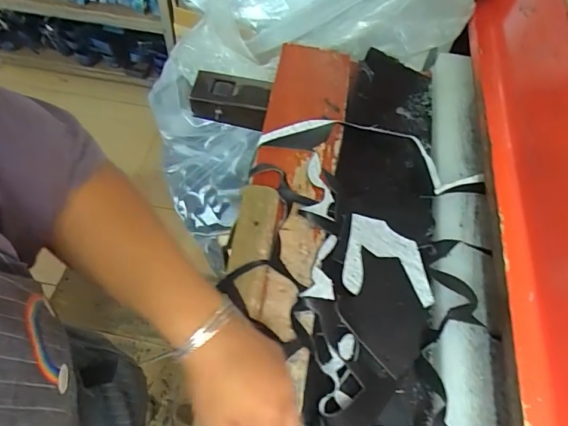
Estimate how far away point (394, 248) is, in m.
0.518
